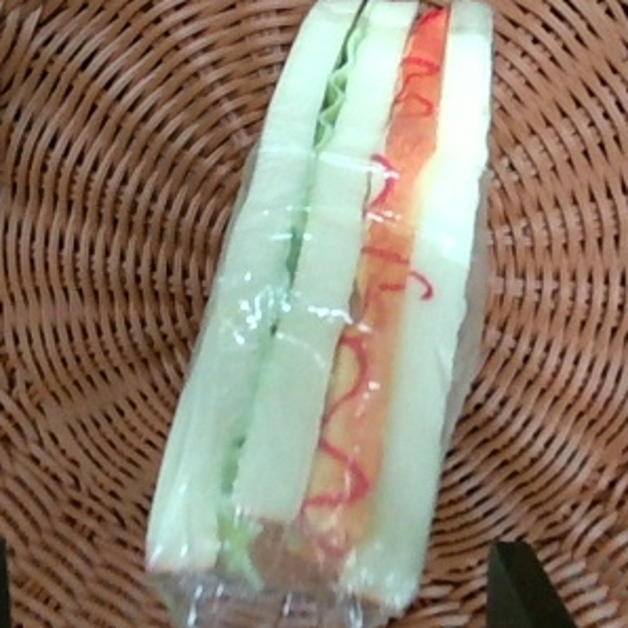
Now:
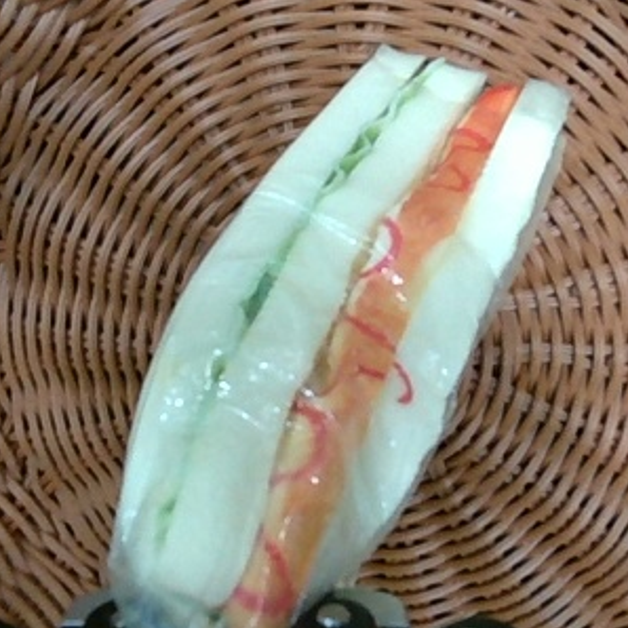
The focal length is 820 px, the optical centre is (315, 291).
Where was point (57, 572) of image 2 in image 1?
[42, 476]
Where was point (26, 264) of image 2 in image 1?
[23, 186]
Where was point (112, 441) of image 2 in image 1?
[99, 356]
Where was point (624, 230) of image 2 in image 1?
[575, 179]
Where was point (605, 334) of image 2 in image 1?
[553, 271]
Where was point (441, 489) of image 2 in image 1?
hidden
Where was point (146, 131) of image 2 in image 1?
[143, 66]
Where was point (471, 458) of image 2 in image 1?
hidden
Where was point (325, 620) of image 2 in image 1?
on the gripper
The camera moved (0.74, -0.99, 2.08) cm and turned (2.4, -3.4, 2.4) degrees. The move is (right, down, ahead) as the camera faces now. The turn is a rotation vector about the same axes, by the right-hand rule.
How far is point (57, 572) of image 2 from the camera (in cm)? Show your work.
Match in image 1: (42, 476)
Lens distortion: small
Without the rotation = (42, 476) rotated by (-2.4, 3.4, -2.4) degrees = (101, 519)
Parallax in y = 519 - 572 = -53 px
Pixels from centre = 519 - 291 = 228 px
Depth = (focal length × move down - pixels from centre × move ahead) / parallax = (820 × (-0.99) - 228 × 2.08) / (-53) = (-811.8 - 474.24) / (-53) = -1286.04 / (-53) = 24.3 cm
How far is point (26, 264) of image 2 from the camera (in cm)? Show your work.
Match in image 1: (23, 186)
Lens distortion: small
Without the rotation = (23, 186) rotated by (-2.4, 3.4, -2.4) degrees = (75, 233)
Parallax in x = 75 - 26 = 49 px
Pixels from centre = 75 - 315 = -240 px
Depth = (focal length × move right - pixels from centre × move ahead) / parallax = (820 × 0.74 - (-240) × 2.08) / 49 = (606.8 - (-499.2)) / 49 = 1106 / 49 = 22.6 cm
